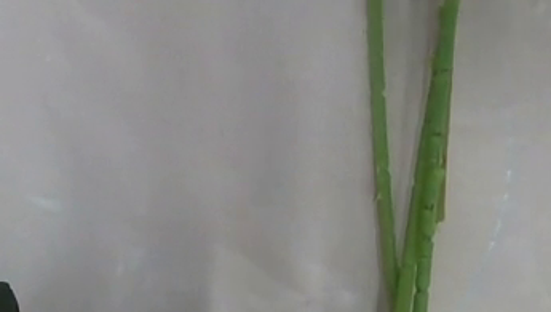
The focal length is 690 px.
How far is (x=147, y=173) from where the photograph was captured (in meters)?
0.22

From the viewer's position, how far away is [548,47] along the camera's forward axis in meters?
0.28

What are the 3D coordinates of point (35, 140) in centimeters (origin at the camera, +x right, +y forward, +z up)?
(-7.6, 21.4, 0.5)

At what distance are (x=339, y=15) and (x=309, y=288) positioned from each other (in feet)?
0.32

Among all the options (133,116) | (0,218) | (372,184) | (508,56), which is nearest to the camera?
(0,218)

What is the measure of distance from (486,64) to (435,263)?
3.06 inches

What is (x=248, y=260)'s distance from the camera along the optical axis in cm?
22.9

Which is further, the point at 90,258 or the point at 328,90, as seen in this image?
the point at 328,90

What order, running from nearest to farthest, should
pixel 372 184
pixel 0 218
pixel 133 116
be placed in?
pixel 0 218 → pixel 133 116 → pixel 372 184

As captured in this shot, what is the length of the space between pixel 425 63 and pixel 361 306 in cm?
9.2

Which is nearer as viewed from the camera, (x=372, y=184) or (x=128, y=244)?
(x=128, y=244)

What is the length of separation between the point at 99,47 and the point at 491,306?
0.17 metres

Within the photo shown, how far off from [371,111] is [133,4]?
9.0 cm

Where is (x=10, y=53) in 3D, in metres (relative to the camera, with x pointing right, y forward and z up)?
(-0.085, 0.217, 0.033)

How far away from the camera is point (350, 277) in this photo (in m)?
0.24

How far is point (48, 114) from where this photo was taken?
21.7cm

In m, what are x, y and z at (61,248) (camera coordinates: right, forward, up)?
(-0.067, 0.210, -0.029)

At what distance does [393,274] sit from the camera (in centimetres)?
24.4

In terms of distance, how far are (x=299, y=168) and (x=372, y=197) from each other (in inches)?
1.13

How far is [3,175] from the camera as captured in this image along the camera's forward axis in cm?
20.9

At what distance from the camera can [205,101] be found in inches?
9.27

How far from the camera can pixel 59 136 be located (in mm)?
217

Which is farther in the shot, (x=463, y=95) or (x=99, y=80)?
(x=463, y=95)
